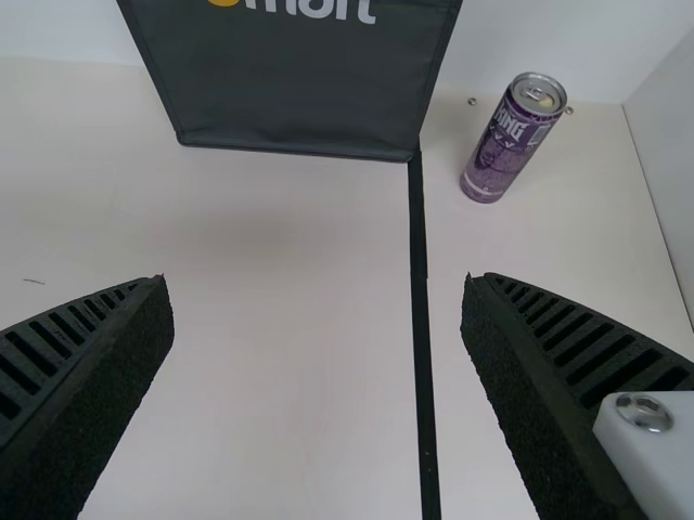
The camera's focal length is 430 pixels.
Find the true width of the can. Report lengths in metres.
approx. 0.054 metres
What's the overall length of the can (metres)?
approx. 0.154 metres
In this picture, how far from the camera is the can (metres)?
approx. 0.428 metres
